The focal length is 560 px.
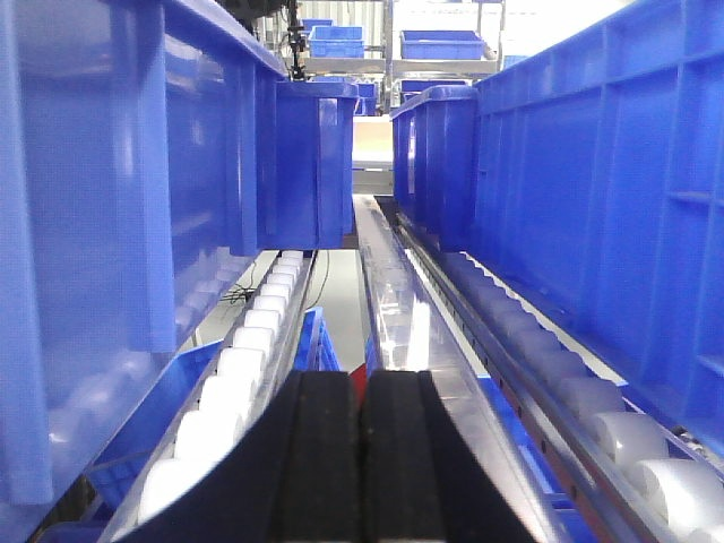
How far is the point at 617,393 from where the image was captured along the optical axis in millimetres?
274

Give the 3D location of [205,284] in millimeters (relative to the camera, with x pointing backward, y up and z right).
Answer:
(-348, -23, -90)

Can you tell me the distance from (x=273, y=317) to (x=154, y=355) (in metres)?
0.153

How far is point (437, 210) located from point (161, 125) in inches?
15.99

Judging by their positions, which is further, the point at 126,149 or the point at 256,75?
the point at 256,75

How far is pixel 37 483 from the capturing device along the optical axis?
0.173 metres

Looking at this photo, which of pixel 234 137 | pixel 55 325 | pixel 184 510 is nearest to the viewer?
pixel 184 510

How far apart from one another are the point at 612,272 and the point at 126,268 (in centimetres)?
23.4

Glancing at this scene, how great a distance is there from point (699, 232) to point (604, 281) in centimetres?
8.2

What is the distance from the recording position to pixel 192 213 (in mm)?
324

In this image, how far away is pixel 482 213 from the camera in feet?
1.746

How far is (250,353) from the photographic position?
33.9 cm

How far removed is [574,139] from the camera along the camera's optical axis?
334 millimetres

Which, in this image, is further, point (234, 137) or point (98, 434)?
point (234, 137)

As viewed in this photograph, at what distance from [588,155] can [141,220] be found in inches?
9.28

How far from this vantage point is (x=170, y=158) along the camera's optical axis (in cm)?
27.1

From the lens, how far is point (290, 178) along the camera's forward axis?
22.48 inches

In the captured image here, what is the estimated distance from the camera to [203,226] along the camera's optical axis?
347mm

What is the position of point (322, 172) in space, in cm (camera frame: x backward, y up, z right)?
(-57.2, 7.7, -2.8)

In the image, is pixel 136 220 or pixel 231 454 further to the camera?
pixel 136 220

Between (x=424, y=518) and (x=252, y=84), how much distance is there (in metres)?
0.400

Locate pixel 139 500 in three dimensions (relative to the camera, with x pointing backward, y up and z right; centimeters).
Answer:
(-21.8, -9.8, -8.1)

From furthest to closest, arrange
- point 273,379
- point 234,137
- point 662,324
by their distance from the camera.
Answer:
point 234,137, point 273,379, point 662,324
